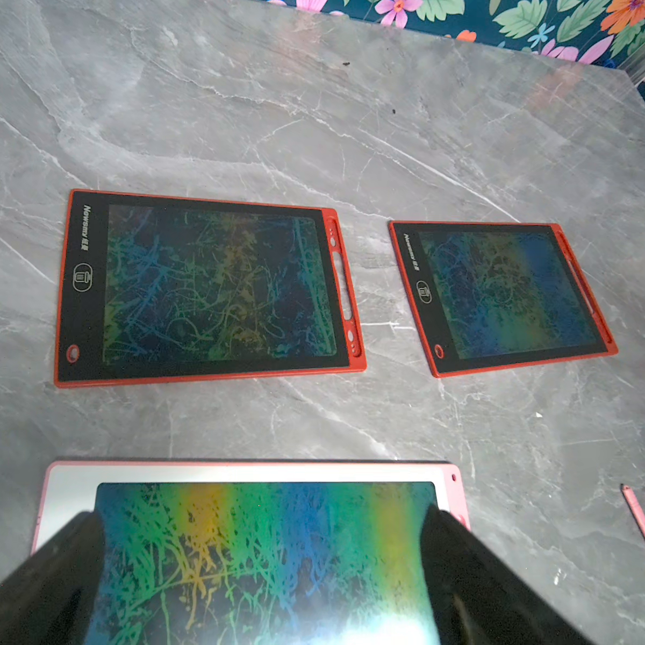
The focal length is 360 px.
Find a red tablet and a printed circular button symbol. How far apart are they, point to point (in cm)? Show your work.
Red tablet: at (203, 289), depth ≈ 27.5 cm
Printed circular button symbol: at (81, 272), depth ≈ 25.7 cm
Offset across the image ≈ 8.4 cm
Depth offset = 27.5 - 25.7 = 1.8 cm
Total distance = √(offset across the image² + depth offset²) = √(8.4² + 1.8²) = 8.6 cm
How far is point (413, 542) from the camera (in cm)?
24.6
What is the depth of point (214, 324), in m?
0.27
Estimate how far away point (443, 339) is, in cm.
31.5
